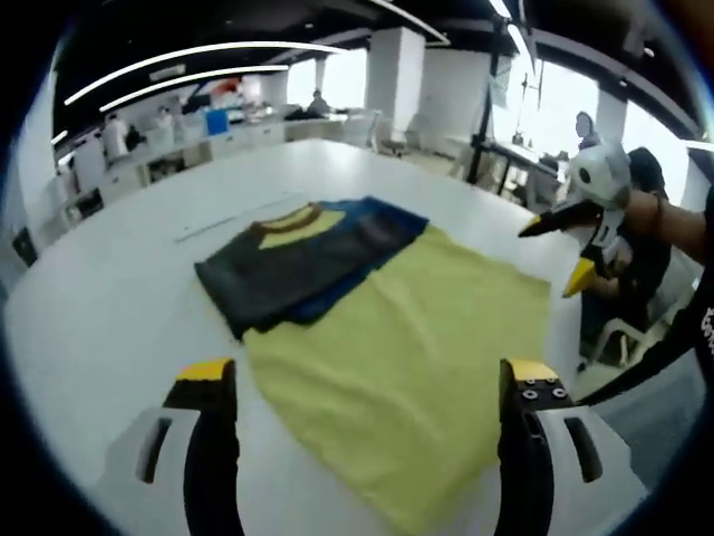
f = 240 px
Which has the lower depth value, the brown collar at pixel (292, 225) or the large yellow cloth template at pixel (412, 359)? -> the large yellow cloth template
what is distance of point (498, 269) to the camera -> 31.7 cm
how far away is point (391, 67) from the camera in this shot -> 319.9 cm
